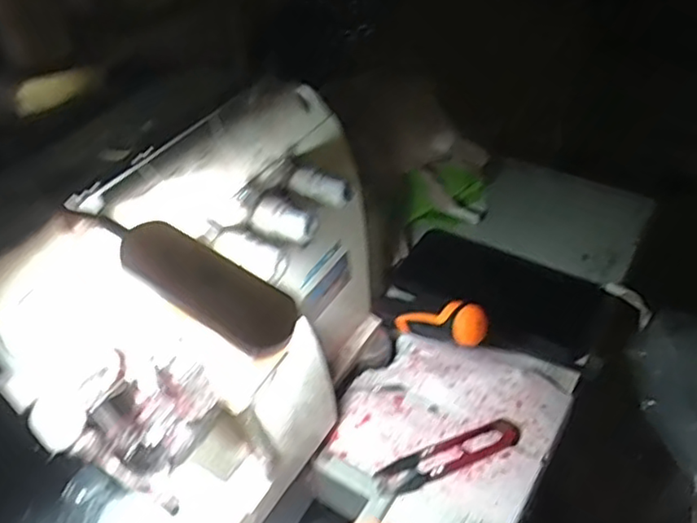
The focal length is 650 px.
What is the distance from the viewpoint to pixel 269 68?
720 millimetres

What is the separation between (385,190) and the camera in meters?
0.582

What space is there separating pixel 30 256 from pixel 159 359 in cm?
7.9

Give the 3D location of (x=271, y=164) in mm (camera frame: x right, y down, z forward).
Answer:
(-43, -54, 361)

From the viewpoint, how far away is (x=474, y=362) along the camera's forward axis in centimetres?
49.3

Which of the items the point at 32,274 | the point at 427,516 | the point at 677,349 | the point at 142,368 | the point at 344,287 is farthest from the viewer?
the point at 677,349

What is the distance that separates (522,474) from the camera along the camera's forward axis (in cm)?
43.7

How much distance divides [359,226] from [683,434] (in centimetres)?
27.6

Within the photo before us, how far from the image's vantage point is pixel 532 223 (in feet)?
2.060

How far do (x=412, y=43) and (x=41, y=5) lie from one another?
1.039 feet

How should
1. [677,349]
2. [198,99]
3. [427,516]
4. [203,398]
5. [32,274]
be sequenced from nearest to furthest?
[32,274] < [203,398] < [427,516] < [677,349] < [198,99]

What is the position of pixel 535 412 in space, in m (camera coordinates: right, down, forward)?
(0.135, 0.109, 0.469)

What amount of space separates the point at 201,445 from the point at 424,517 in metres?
0.156

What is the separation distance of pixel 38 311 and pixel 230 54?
524 millimetres

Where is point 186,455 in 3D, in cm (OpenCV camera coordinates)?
(-8.8, 10.5, 35.2)

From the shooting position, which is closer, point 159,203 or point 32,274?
point 32,274

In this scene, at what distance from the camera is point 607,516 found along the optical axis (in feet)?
2.159

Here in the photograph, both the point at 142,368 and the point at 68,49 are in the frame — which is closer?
the point at 142,368

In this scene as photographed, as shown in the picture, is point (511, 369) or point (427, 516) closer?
point (427, 516)

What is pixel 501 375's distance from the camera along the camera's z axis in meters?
0.481

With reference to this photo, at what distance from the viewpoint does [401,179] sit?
582 mm

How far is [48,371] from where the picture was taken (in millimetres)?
273

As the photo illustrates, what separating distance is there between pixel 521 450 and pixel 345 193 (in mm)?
229
